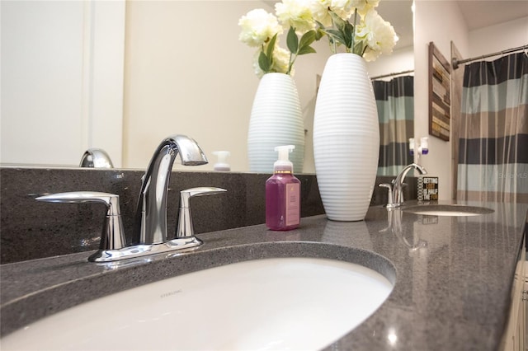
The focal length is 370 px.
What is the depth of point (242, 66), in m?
1.015
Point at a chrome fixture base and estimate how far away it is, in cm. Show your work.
Position in the image: (145, 250)
Edge pixels: (88, 259), (201, 241)
Apparent size = √((201 − 88)² + (259 − 241)²) = 114 px
Real size ≈ 16.7 cm
Depth = focal length × real size / apparent size = 370 × 16.7 / 114 = 54.2 cm
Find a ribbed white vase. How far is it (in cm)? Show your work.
Position in the image: (345, 138)
Edge pixels: (345, 53), (346, 220)
Apparent size = √((346 − 345)² + (220 − 53)²) = 167 px
Real size ≈ 37.8 cm
Depth = focal length × real size / apparent size = 370 × 37.8 / 167 = 83.7 cm
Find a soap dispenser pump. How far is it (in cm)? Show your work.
Position in the image: (283, 194)
Edge pixels: (282, 230), (284, 146)
Apparent size = √((284 − 282)² + (230 − 146)²) = 84 px
Real size ≈ 16.8 cm
Depth = focal length × real size / apparent size = 370 × 16.8 / 84 = 74.0 cm
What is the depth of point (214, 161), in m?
0.913
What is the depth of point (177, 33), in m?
0.850
